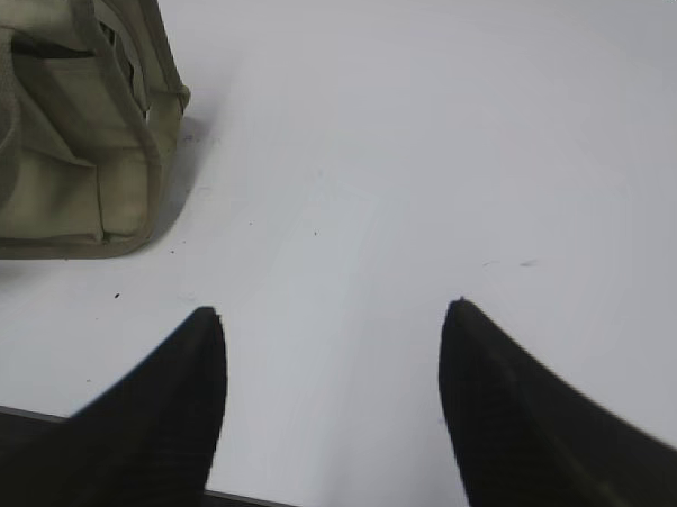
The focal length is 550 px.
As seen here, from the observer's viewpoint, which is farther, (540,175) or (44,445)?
(540,175)

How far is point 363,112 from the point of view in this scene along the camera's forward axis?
0.487m

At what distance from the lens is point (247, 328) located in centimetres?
37.1

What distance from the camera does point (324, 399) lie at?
1.139 feet

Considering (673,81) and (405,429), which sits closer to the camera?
(405,429)

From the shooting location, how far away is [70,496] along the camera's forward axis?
0.061 m

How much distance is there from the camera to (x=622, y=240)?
0.421 metres

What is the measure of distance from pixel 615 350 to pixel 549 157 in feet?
0.564

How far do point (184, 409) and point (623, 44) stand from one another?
0.604 meters

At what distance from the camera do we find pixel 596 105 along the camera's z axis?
1.647 ft

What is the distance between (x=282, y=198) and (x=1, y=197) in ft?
0.616

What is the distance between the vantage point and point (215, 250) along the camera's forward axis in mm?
403

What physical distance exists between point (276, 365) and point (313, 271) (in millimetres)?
74

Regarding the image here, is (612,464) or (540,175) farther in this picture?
(540,175)

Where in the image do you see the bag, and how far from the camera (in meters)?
[69,155], 0.335 meters

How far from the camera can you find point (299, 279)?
393 millimetres

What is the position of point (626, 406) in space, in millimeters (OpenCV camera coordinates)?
(181, 96, 352)

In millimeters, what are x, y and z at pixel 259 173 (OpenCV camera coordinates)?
(-64, -65, 444)
